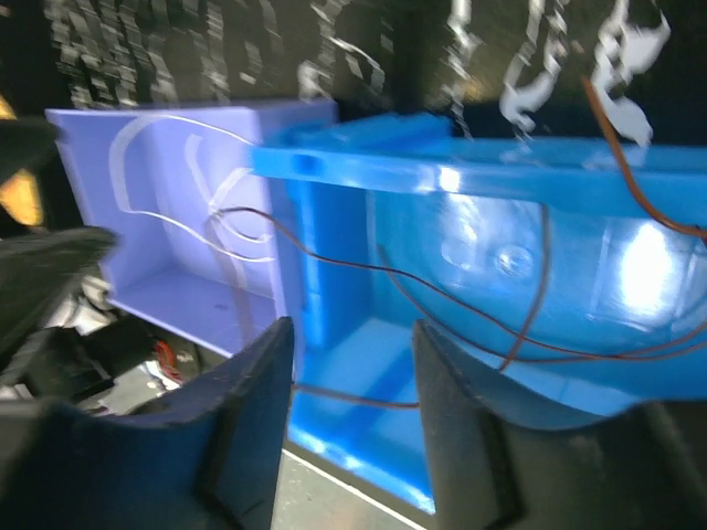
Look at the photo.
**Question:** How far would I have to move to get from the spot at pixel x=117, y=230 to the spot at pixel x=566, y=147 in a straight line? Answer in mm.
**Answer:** 363 millimetres

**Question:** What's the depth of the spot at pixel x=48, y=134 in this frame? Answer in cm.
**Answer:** 21.7 centimetres

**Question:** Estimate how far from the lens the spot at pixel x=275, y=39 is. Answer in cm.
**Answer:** 27.6 centimetres

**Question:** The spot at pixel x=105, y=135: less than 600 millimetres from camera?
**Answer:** yes

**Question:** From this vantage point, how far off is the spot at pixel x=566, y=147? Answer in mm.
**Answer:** 192 millimetres

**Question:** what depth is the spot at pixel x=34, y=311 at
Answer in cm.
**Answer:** 16.8 centimetres

